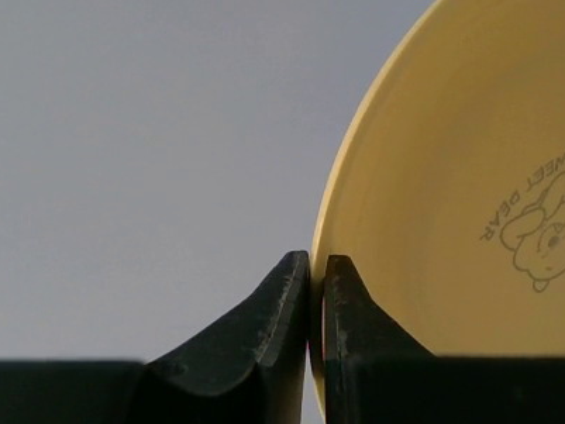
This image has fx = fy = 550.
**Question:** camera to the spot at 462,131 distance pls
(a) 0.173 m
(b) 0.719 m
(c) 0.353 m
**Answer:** (a) 0.173 m

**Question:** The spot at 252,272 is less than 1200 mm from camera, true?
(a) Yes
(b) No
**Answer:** (a) Yes

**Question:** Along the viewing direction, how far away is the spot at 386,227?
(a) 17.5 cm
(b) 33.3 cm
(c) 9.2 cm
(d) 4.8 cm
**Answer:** (a) 17.5 cm

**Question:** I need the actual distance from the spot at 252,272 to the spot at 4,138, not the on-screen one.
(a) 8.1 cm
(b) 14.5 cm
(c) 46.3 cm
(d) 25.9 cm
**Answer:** (d) 25.9 cm

